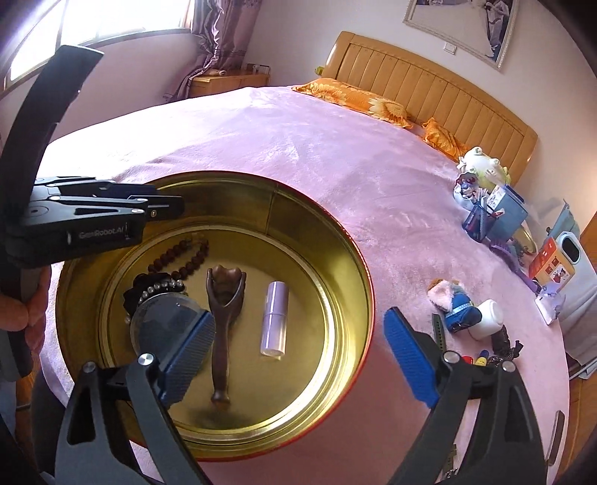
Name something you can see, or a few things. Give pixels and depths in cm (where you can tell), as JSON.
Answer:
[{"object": "pen cup", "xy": [481, 220], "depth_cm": 49.0}, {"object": "dark wooden holder", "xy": [221, 321], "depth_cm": 17.8}, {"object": "round clear lid", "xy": [163, 321]}, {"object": "round gold tin", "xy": [298, 209], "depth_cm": 25.4}, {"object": "small doll", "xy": [453, 304], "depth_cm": 27.1}, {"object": "white jar", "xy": [488, 319], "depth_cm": 25.9}]

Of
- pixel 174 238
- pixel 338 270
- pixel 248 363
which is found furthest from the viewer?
pixel 174 238

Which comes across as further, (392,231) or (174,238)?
(392,231)

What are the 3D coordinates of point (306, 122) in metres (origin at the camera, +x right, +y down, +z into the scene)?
(0.018, -0.462, 0.749)

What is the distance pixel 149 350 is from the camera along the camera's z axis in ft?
0.46

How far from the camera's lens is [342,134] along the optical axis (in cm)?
72.0

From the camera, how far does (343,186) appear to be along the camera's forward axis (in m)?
0.44

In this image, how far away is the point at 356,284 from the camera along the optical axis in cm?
19.9

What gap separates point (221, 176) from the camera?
24.3 centimetres

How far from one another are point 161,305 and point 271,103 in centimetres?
96.4

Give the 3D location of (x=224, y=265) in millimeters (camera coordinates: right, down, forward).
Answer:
(-91, 20, 259)

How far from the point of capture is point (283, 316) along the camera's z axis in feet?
0.70

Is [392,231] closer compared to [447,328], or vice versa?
[447,328]

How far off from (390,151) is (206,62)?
70.79 inches

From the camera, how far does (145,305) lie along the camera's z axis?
165 millimetres

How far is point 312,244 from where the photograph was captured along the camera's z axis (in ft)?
0.86

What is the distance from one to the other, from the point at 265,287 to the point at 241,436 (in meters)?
0.16

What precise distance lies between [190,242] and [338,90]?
1362mm
